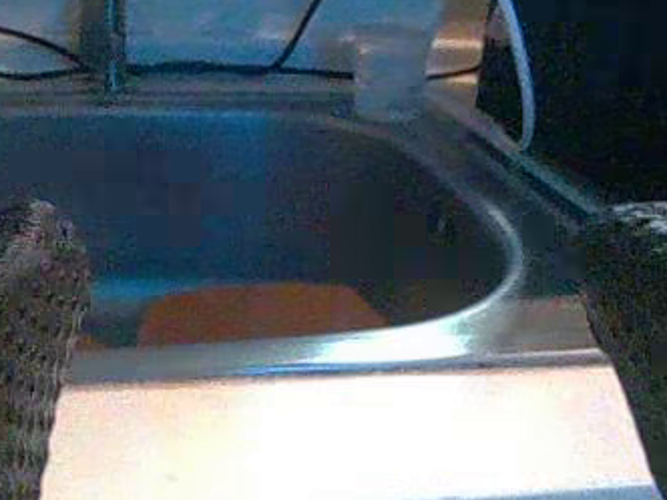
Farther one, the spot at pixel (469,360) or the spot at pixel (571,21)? The spot at pixel (571,21) is further away.
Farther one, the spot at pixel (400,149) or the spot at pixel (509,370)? The spot at pixel (400,149) is further away.
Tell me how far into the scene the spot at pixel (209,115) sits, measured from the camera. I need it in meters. Around 0.636 m.
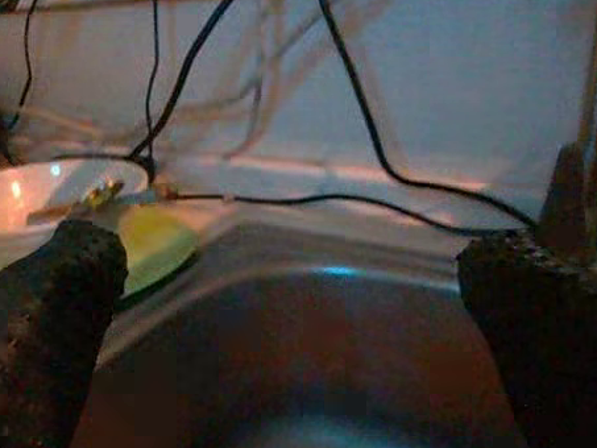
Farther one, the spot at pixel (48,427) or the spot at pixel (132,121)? The spot at pixel (132,121) is further away.
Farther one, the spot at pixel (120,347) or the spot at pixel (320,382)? The spot at pixel (320,382) is further away.
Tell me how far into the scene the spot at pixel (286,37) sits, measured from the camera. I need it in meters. Around 0.437 m.
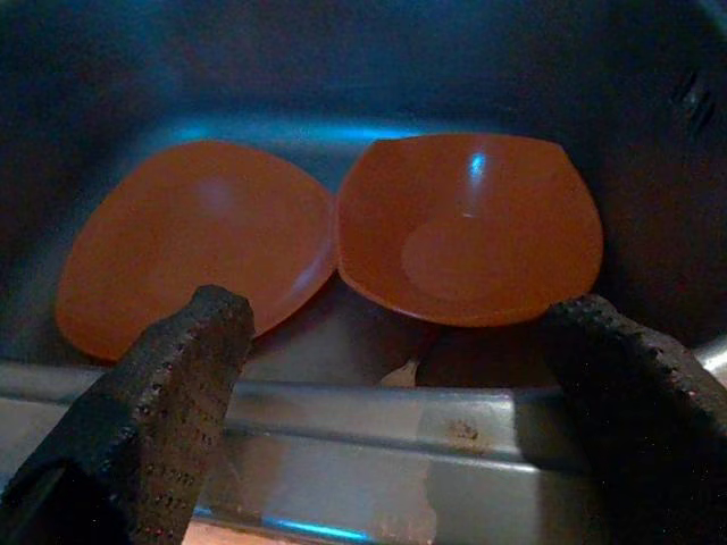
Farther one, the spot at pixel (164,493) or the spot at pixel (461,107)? The spot at pixel (461,107) is further away.
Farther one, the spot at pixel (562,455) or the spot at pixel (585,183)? The spot at pixel (585,183) is further away.
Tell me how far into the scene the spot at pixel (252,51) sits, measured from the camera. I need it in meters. Around 0.401 m.
